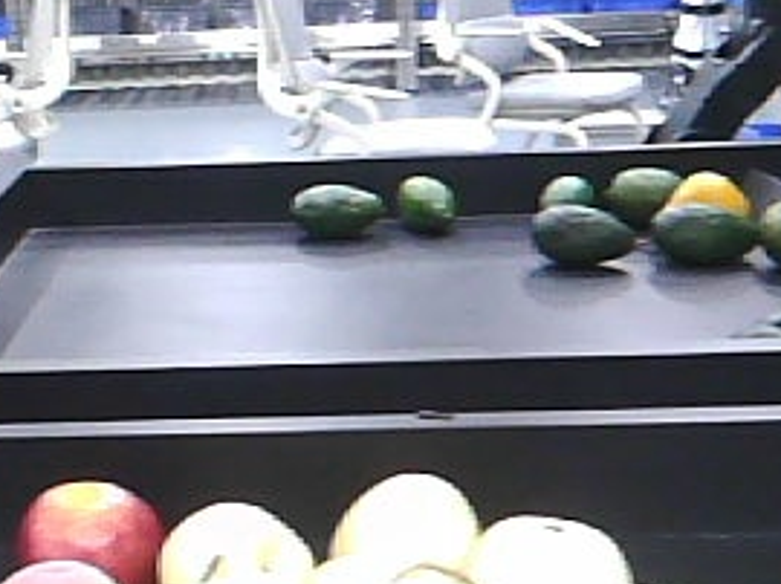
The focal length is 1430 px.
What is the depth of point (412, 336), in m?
1.160
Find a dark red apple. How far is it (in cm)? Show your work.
Location: (82, 518)
Edges: (29, 507), (155, 557)
Size in pixels = √((155 - 29)² + (557 - 507)²) = 136 px
True size ≈ 7.0 cm
Depth = focal length · true size / size in pixels = 1430 · 7.0 / 136 = 73.6 cm
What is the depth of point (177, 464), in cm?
81.8
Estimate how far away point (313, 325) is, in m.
1.204
